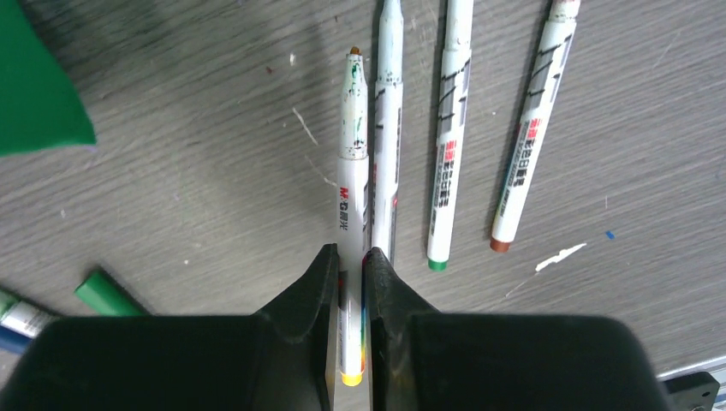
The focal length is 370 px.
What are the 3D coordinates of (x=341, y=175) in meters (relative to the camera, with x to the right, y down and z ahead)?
(-0.006, -0.011, 0.118)

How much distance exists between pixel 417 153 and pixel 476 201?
0.04m

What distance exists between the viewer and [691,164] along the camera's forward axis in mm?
175

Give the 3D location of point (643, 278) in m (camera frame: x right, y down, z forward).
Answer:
(0.168, 0.040, 0.216)

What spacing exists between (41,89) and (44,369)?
9.3 centimetres

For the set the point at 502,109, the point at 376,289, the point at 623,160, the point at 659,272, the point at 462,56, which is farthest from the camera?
the point at 659,272

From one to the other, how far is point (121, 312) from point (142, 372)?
0.557ft

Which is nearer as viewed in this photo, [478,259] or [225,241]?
[225,241]

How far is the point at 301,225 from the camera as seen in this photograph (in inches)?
6.57

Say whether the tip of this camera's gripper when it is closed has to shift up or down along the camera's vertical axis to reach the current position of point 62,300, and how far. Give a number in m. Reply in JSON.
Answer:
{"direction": "down", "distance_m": 0.024}

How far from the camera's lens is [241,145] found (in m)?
0.14

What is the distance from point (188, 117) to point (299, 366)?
115mm

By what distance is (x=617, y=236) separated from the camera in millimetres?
195

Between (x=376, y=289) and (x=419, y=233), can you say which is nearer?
(x=376, y=289)

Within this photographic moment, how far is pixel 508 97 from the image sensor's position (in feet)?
0.48

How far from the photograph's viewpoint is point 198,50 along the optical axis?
125mm

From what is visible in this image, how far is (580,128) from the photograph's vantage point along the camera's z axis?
0.517ft

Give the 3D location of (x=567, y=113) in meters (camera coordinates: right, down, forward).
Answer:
(0.087, -0.040, 0.153)

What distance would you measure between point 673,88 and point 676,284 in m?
0.13

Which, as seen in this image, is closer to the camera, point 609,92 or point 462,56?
point 462,56

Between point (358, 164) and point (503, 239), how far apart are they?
0.09 meters

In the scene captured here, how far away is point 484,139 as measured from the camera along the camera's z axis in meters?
0.15

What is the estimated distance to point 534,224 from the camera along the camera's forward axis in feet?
0.60

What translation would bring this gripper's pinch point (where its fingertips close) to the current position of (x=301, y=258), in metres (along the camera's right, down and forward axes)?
(-0.024, 0.005, 0.028)

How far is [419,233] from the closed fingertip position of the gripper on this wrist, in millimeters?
43

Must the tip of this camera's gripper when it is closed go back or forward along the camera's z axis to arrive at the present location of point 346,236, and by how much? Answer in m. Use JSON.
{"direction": "back", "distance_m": 0.021}

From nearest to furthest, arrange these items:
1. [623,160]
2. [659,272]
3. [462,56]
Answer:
[462,56], [623,160], [659,272]
